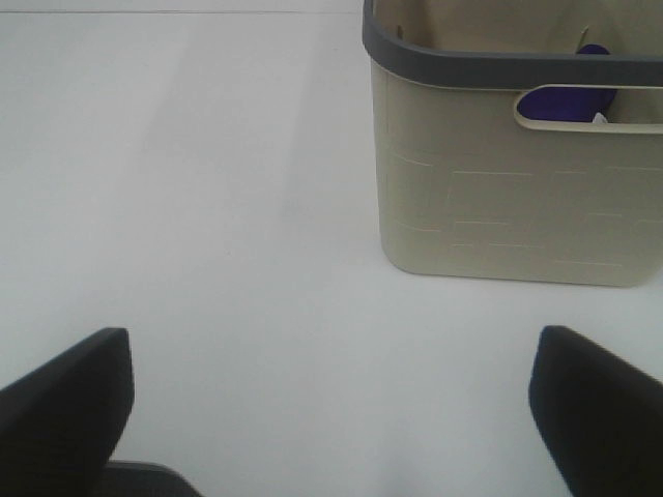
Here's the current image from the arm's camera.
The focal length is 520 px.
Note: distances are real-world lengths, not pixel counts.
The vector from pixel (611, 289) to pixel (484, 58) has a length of 259 mm.
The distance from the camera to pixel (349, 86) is 591 mm.
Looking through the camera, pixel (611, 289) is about 414 mm away.
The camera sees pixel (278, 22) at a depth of 682 mm.
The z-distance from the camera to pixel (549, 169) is 305 mm.
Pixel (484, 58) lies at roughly 246 mm from the camera.
